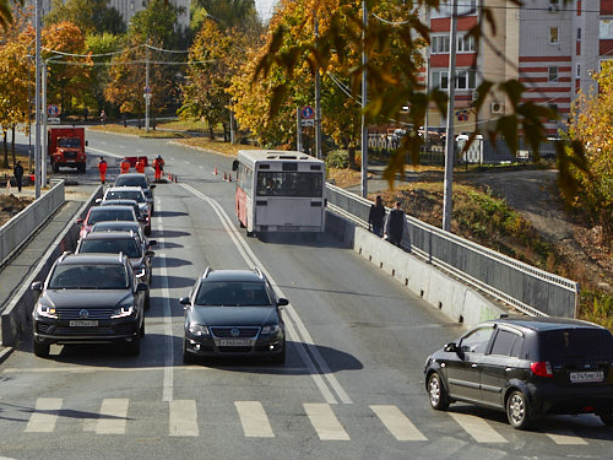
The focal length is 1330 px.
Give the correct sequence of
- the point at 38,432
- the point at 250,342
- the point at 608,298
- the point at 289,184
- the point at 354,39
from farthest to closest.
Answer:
the point at 289,184, the point at 608,298, the point at 250,342, the point at 38,432, the point at 354,39

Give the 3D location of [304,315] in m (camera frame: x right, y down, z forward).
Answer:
(-0.05, 2.10, 32.45)

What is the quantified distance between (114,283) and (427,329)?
8.00 m

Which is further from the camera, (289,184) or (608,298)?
(289,184)

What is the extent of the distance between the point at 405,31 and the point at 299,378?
58.8 ft

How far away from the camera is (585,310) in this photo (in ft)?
128

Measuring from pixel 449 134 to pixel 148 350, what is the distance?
14237 mm

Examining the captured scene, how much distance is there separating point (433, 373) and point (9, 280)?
17.2 metres

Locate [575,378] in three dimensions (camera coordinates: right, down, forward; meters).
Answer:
(3.73, 2.07, 18.66)

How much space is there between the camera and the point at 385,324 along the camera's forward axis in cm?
3151

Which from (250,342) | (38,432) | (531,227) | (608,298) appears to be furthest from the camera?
(531,227)

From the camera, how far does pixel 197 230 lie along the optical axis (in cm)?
5409

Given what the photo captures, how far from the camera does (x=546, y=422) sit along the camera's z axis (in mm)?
19752

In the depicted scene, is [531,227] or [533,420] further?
[531,227]

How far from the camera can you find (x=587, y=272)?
5702 cm

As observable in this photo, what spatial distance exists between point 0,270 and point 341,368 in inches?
592

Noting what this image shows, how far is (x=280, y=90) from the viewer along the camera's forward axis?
5.46 m

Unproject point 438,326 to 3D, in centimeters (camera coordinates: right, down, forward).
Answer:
(310, 230, 3152)

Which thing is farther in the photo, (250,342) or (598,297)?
(598,297)

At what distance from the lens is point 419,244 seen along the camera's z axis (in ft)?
142

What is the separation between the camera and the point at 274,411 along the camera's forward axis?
65.1 ft

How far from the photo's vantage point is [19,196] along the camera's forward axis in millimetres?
62058

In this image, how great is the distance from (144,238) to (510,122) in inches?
1385
